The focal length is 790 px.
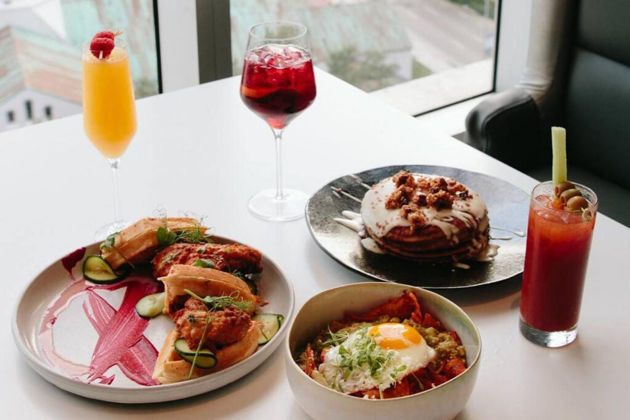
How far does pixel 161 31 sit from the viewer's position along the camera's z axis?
265cm

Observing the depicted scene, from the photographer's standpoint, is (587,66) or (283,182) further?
(587,66)

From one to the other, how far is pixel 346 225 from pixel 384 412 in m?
0.54

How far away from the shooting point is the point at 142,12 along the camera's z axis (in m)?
2.66

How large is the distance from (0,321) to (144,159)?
59cm

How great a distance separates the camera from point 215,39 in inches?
106

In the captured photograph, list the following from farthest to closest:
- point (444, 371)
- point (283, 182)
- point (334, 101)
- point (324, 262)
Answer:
1. point (334, 101)
2. point (283, 182)
3. point (324, 262)
4. point (444, 371)

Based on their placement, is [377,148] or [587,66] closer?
[377,148]

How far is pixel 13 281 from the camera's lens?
126cm

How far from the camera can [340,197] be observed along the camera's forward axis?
1452 mm

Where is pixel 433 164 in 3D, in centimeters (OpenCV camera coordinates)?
(25, -10, 165)

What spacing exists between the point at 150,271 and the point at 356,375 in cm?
48

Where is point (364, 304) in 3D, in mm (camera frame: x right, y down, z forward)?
(68, 128, 1067)

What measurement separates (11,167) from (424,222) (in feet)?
2.94

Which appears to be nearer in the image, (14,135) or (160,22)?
(14,135)

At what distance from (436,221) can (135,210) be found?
58cm

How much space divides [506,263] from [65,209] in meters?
0.81

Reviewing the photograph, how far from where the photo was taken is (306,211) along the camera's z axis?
55.0 inches

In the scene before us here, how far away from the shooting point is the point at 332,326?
1053 millimetres

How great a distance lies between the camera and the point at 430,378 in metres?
0.95

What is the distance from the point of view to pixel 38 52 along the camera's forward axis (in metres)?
2.56

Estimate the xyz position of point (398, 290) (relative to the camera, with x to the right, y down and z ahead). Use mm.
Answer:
(112, 108, 1054)

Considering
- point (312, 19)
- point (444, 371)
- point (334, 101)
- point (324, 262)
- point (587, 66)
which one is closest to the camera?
point (444, 371)
